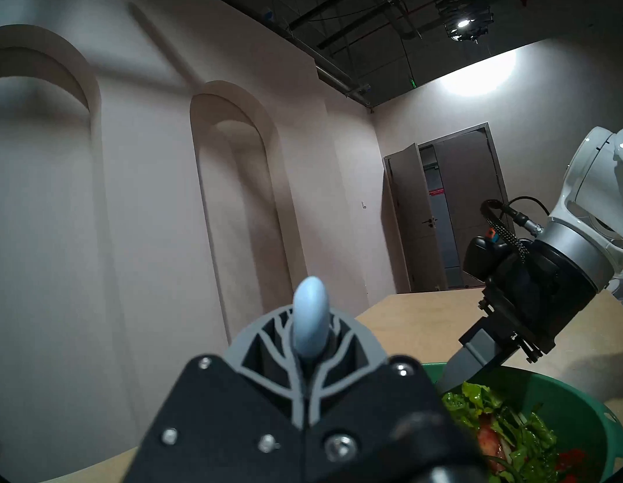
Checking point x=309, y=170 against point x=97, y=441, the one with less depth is point x=97, y=441.
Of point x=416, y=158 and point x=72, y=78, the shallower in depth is point x=72, y=78.
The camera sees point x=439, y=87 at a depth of 3.92 m.
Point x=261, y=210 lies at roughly 2.18 m from the camera.
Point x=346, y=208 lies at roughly 2.88 m from the camera.
